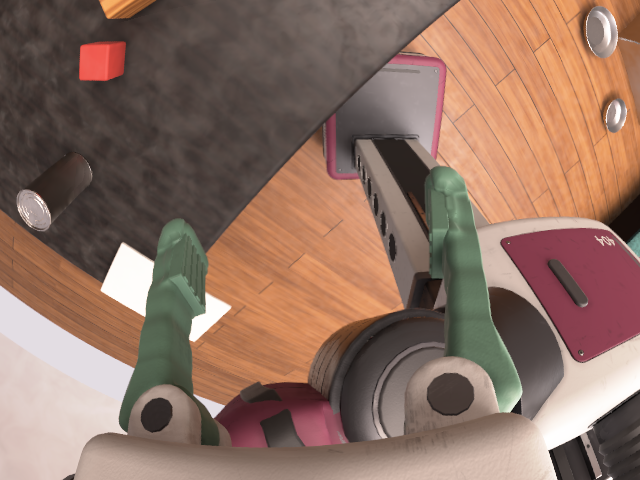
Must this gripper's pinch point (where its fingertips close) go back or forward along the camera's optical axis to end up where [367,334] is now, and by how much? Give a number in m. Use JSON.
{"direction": "forward", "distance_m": 0.019}

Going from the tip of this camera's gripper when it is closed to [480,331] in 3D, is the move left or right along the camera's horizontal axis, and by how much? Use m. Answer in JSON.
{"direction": "right", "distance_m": 0.042}

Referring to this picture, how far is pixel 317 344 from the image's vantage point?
6.651 feet

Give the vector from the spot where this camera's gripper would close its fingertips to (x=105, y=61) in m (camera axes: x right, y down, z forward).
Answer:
(-0.266, -0.217, 0.154)

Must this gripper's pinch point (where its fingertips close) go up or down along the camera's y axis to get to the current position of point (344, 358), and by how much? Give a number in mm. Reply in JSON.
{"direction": "down", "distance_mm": 68}

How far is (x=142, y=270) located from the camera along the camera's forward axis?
0.554 metres

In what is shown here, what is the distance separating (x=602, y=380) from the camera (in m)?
0.131

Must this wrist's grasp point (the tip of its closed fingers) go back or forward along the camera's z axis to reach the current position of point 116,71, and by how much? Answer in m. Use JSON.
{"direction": "forward", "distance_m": 0.185}

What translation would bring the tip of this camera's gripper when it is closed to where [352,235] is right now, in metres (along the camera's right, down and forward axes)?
(0.160, -0.012, 1.358)

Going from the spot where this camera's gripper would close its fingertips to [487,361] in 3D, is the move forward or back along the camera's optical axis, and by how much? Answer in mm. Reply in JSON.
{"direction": "back", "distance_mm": 79}

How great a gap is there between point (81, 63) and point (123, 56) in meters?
0.062

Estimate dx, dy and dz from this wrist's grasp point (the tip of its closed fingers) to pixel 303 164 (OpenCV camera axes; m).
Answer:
(-0.062, -0.299, 1.124)

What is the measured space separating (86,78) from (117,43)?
0.062 metres

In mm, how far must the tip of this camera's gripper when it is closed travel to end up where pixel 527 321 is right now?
147

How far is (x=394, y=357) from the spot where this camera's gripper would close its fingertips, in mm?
78

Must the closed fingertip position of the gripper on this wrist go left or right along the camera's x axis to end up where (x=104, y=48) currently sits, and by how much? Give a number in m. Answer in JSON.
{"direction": "left", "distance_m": 0.265}

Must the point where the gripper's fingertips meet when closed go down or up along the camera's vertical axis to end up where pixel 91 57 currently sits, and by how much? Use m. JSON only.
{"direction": "up", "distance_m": 0.225}

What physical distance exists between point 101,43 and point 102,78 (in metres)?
0.050

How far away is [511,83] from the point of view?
1.051m

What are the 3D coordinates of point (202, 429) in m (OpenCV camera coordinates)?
(-0.028, 0.045, 0.062)
